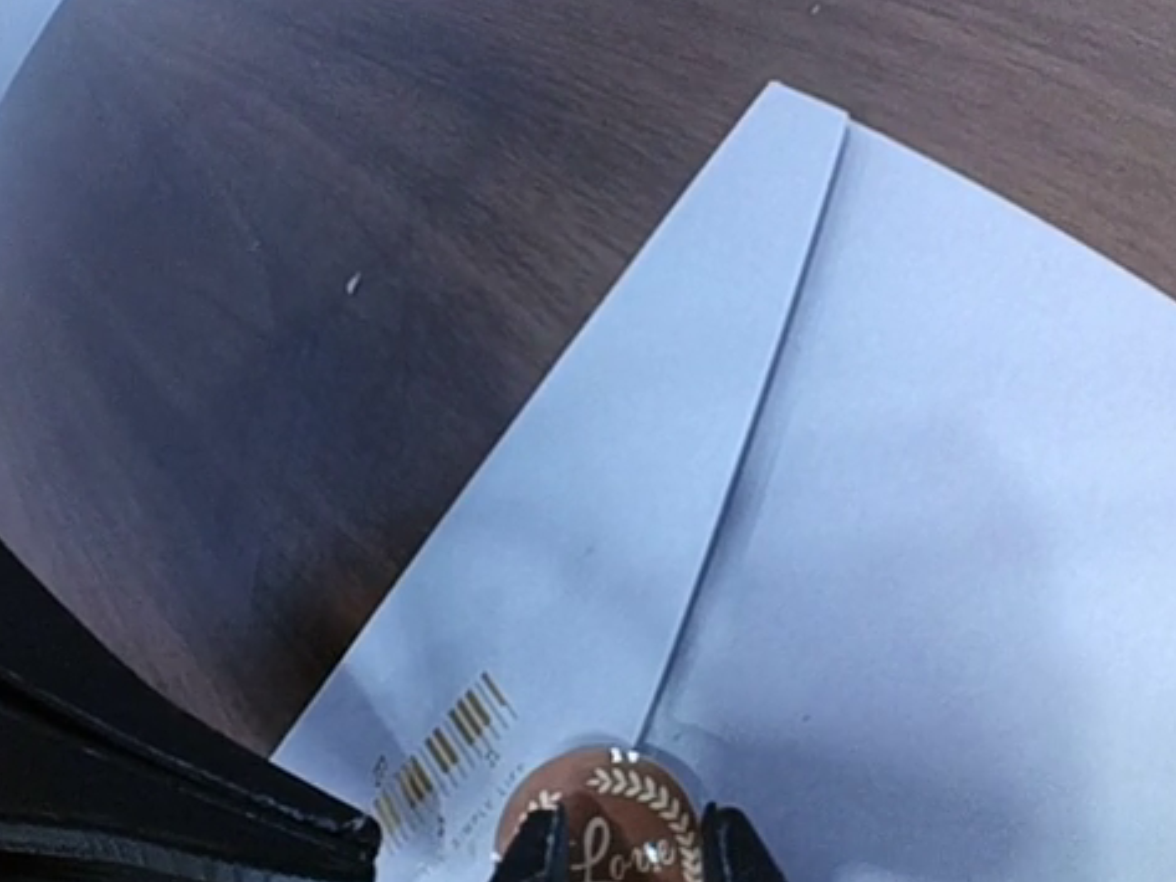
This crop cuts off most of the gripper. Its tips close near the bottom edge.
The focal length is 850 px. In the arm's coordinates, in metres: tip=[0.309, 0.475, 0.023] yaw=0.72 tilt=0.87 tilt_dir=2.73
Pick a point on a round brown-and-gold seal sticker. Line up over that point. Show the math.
Round brown-and-gold seal sticker: pixel (605, 873)
Spot straight below the gripper: (634, 851)
Offset right in the picture ≈ -0.003 m
Offset up in the picture ≈ -0.004 m
Picture right, in the arm's axes = (cos(yaw), sin(yaw)) = (cos(0.72), sin(0.72)) = (0.752, 0.659)
Picture up, in the arm's axes = (-sin(yaw), cos(yaw)) = (-0.659, 0.752)
Move = offset right × picture right + offset up × picture up = -0.003 × (0.752, 0.659) + (-0.004) × (-0.659, 0.752) = (0.000, -0.005) m
Target = tip + move = (0.309, 0.475) + (0.000, -0.005) = (0.309, 0.470) m
Length of the move = √(0.000² + (-0.005)²) = 0.005 m
Lined up before moving (within 0.02 m)? 0.005 < 0.02, so yes
